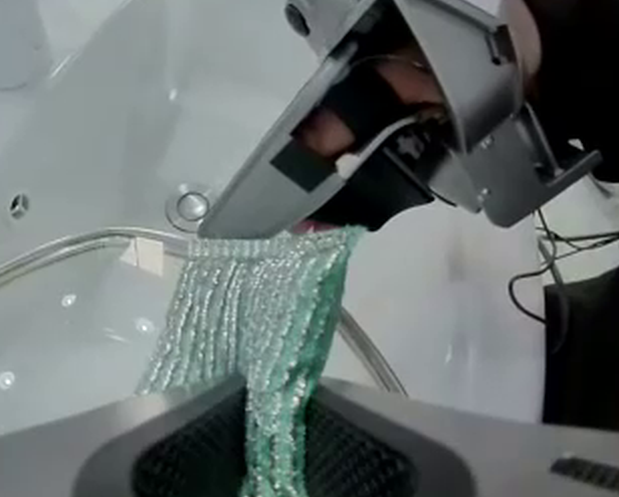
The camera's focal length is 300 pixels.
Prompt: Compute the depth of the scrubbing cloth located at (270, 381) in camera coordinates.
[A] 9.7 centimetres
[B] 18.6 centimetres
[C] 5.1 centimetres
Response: [A]

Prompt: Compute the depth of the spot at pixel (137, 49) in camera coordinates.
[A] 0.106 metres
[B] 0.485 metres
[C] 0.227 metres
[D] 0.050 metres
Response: [C]

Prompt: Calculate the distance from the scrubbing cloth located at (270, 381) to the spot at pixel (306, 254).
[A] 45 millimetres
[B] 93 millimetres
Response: [A]

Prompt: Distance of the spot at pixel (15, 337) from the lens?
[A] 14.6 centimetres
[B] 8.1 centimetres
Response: [A]

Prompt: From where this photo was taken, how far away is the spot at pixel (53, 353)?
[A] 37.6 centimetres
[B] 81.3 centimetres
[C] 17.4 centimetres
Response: [C]

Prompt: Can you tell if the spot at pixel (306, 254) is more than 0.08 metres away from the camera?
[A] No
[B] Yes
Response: [B]

